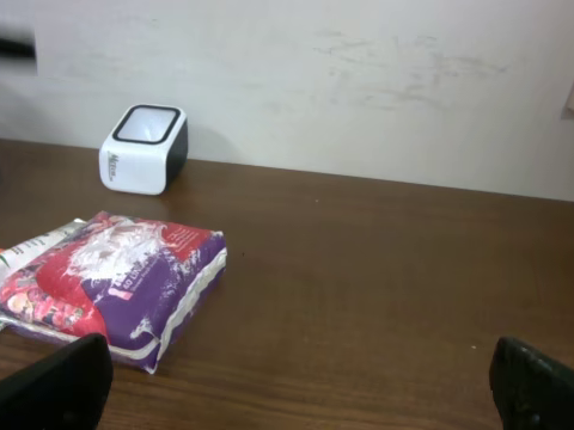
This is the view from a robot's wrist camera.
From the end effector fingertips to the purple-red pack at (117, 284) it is 220 millimeters.
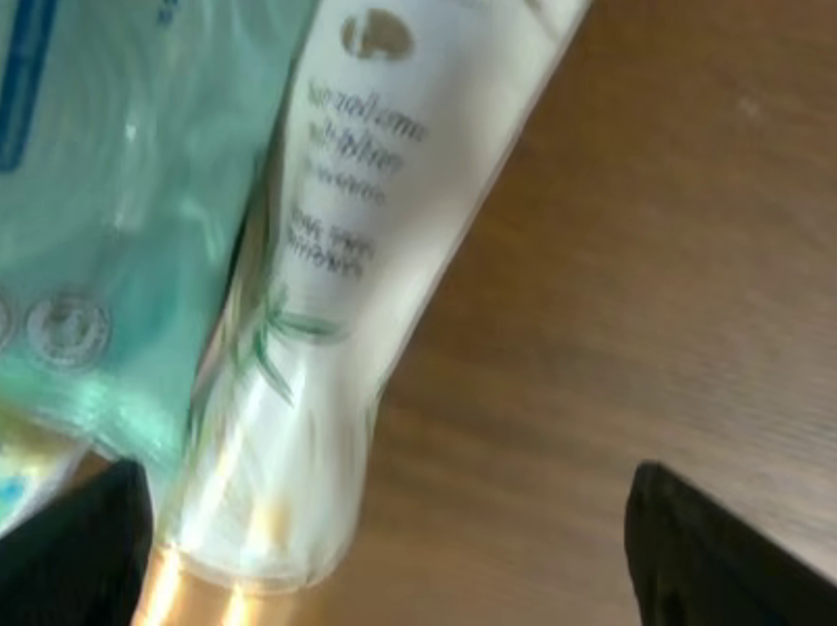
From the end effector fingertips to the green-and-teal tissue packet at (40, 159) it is 75 millimeters.
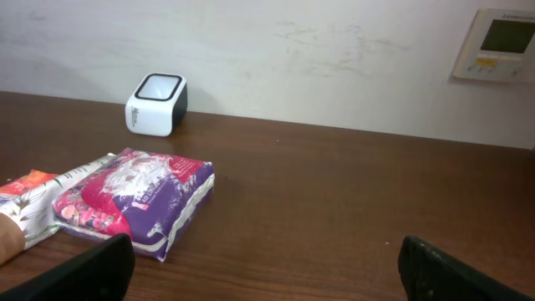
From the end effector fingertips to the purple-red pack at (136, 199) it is 221 millimeters.
